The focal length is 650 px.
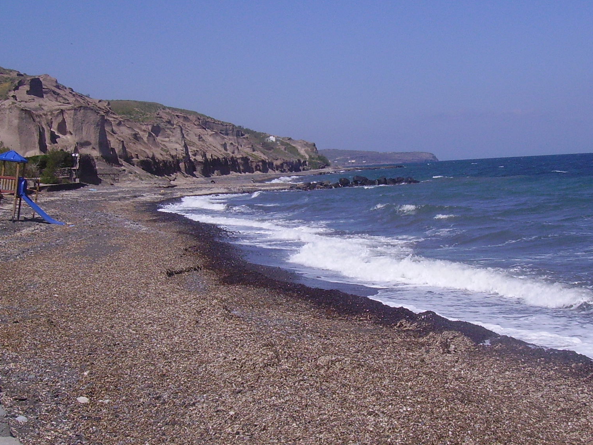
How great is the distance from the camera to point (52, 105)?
68.3m

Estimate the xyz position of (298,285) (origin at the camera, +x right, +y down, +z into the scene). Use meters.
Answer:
(0.06, 1.27, 13.04)

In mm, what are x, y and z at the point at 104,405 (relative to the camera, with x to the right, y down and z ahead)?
(-1739, 1671, 6019)

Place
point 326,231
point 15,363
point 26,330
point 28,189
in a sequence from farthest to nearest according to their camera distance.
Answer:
point 28,189 > point 326,231 > point 26,330 > point 15,363

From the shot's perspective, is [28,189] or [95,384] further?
[28,189]

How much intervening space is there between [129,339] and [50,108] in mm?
62940

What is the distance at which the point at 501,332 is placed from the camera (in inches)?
358

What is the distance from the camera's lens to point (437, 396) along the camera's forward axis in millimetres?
6253

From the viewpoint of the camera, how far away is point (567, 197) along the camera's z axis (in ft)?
112

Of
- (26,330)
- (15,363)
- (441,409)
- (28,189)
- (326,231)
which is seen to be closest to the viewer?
(441,409)

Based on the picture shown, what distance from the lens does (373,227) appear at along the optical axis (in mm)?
26640

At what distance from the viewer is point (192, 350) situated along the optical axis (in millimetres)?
7750

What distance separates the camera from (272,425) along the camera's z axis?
5.52m

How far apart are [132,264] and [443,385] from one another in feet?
31.4

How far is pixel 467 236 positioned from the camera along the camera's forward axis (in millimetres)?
21004

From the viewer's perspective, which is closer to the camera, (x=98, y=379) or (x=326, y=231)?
(x=98, y=379)

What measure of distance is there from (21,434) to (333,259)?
485 inches

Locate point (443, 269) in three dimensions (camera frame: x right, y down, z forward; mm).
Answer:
(3291, 1055, 14310)

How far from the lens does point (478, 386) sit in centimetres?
655

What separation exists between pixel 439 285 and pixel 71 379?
849 centimetres

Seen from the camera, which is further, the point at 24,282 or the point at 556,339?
the point at 24,282

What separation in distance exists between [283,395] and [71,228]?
18.1 meters

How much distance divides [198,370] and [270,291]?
524 centimetres
